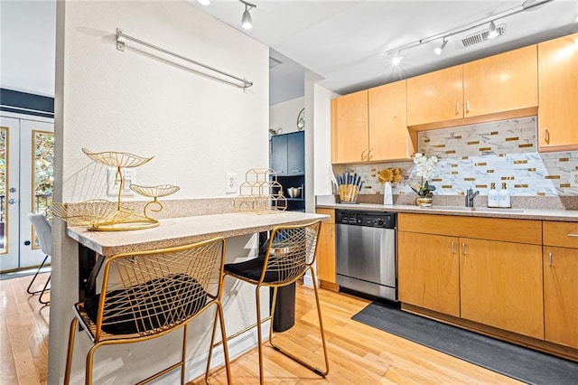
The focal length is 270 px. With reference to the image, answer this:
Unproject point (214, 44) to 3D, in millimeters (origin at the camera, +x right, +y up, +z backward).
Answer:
(-505, 1001, -1849)

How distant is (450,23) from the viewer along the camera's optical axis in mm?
2023

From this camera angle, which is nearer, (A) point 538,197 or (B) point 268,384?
(B) point 268,384

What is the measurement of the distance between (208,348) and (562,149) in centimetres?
299

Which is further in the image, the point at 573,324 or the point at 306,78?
the point at 306,78

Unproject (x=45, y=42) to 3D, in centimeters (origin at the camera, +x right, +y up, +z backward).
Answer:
(-236, 146, -264)

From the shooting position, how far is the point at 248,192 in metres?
2.05

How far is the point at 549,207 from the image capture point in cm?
226

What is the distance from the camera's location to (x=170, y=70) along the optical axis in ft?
5.31

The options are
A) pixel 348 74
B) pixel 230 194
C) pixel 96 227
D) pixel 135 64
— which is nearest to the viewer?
pixel 96 227

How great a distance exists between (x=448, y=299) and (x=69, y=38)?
9.70 feet

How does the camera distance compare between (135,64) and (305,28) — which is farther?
(305,28)

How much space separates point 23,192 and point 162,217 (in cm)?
381

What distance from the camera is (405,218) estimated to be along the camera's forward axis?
2.45 metres

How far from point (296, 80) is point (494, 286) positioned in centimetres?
314

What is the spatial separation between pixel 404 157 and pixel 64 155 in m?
2.71

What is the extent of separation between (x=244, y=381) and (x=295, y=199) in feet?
8.48

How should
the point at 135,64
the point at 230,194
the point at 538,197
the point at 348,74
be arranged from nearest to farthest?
the point at 135,64, the point at 230,194, the point at 538,197, the point at 348,74

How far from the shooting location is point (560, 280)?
1769 mm

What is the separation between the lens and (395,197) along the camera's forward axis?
3.13 meters

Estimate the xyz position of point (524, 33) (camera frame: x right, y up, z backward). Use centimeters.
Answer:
(183, 124, -213)

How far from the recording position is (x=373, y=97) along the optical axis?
296 centimetres

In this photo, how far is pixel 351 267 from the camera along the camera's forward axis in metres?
2.82
